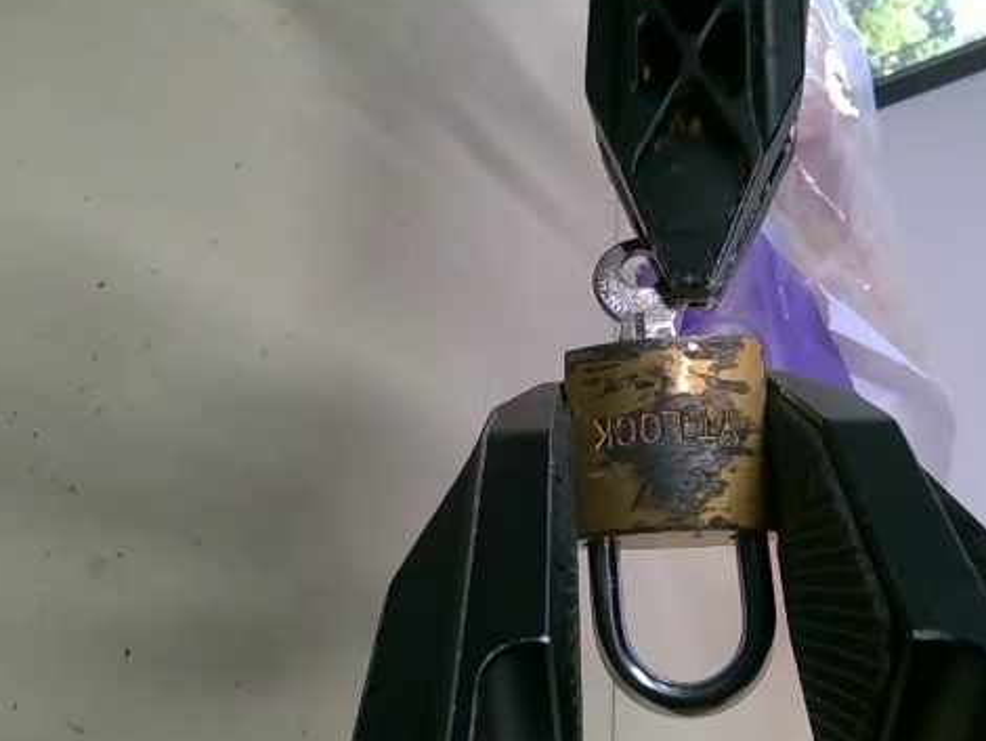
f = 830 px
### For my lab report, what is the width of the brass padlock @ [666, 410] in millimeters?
21

